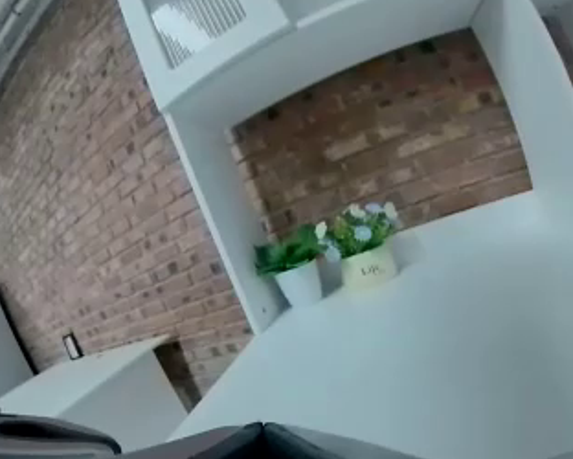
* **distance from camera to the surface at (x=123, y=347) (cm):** 103.6
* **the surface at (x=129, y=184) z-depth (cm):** 97.4
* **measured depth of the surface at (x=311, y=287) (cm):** 62.0
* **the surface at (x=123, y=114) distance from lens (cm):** 94.6
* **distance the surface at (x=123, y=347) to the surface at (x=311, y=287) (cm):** 96.3
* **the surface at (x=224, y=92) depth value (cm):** 58.7
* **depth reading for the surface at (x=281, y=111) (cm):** 79.5
